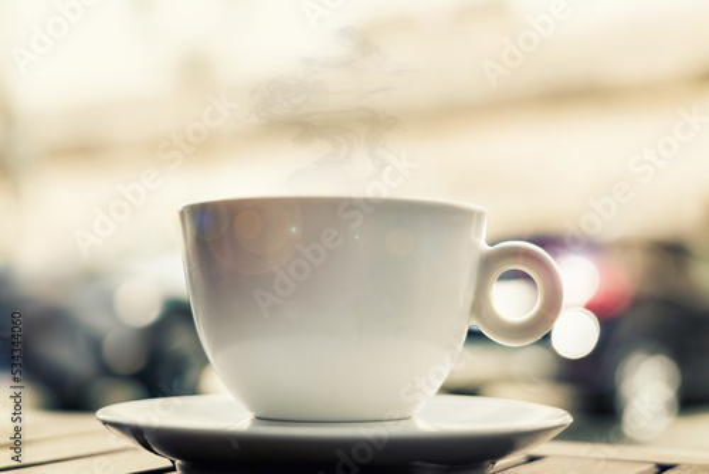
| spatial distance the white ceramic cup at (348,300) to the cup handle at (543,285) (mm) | 69 |
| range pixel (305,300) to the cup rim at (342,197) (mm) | 31 |
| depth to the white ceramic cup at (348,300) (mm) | 341 |
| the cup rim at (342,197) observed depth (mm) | 336 |
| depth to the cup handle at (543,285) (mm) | 375 |
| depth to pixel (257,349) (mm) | 353 |
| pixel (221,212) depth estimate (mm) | 347 |
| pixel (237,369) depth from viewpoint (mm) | 363 |
